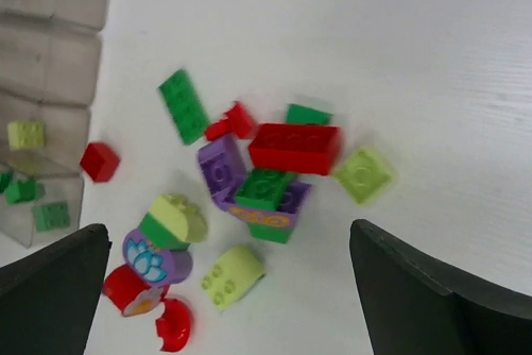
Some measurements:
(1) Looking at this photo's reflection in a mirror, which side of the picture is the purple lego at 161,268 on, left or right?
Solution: right
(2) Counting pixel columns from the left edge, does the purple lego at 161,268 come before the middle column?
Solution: yes
